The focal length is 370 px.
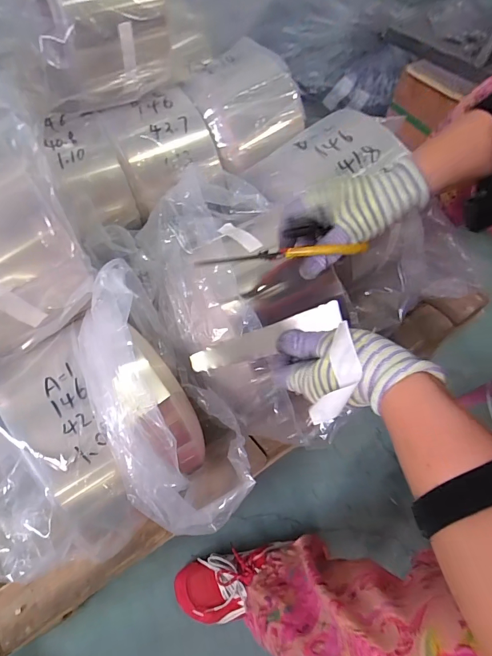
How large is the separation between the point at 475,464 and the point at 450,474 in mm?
15

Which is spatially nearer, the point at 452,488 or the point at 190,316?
the point at 452,488

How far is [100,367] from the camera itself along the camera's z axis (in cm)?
32.5

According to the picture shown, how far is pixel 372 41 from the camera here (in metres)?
1.32

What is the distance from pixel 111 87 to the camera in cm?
62.5

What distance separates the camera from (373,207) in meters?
0.39

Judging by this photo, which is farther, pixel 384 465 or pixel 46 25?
pixel 384 465

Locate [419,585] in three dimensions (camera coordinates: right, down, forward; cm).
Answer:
(12.5, 19.3, 26.3)

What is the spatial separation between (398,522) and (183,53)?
1.05 m

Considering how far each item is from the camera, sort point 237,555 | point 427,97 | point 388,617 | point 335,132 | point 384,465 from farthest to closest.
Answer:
1. point 427,97
2. point 384,465
3. point 335,132
4. point 237,555
5. point 388,617

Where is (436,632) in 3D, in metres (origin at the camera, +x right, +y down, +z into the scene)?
(0.111, 0.182, 0.207)

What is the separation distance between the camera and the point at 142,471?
0.969ft

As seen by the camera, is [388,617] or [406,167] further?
[406,167]

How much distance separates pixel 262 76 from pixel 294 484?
725 mm

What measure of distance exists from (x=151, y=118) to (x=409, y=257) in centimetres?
47.5

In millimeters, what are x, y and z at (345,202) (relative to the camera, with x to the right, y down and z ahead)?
(87, -108, 390)

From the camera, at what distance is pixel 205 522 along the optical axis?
0.33 metres

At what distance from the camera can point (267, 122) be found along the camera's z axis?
716 mm

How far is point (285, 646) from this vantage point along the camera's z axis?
0.33 meters

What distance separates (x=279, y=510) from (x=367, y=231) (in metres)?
0.50

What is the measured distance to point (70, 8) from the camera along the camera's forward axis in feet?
1.92

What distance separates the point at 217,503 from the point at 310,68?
1.36m

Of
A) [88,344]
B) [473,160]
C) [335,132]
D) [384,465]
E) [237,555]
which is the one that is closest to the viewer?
[88,344]
